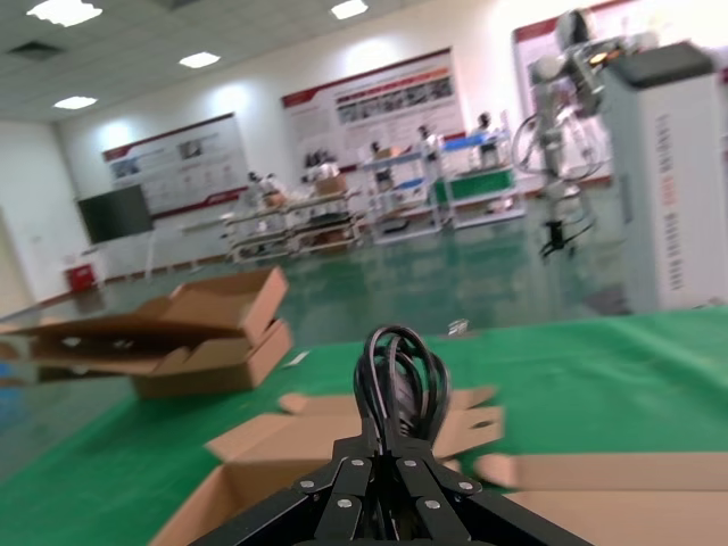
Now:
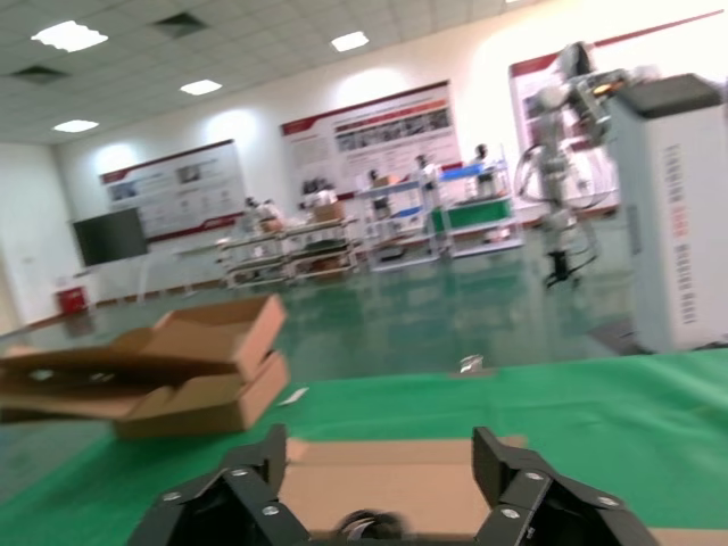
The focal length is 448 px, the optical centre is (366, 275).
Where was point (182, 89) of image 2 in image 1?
[181, 62]
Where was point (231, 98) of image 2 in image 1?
[230, 70]
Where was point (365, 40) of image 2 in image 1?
[365, 7]
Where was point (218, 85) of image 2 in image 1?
[217, 58]
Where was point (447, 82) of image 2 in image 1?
[450, 49]
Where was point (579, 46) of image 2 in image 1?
[576, 13]
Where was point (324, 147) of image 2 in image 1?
[326, 119]
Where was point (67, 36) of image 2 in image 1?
[62, 11]
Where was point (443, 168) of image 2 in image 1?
[445, 139]
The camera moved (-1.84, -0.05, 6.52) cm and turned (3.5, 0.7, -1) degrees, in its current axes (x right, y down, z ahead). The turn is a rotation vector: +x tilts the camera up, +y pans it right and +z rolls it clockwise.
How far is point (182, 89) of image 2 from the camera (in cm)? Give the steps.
Same point in image 1: (181, 62)
Lens distortion: small
With the camera's turn undone = (181, 62) rotated by (-3.5, -0.7, 1) degrees = (183, 91)
Shift in y = 91 - 89 = 2 px, too small to triangulate
Estimated depth ≈ 669.5 cm
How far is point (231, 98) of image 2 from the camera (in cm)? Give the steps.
Same point in image 1: (230, 70)
Lens distortion: small
With the camera's turn undone = (230, 70) rotated by (-3.5, -0.7, 1) degrees = (231, 99)
Shift in y = 99 - 98 = 1 px, too small to triangulate
Estimated depth ≈ 721.7 cm
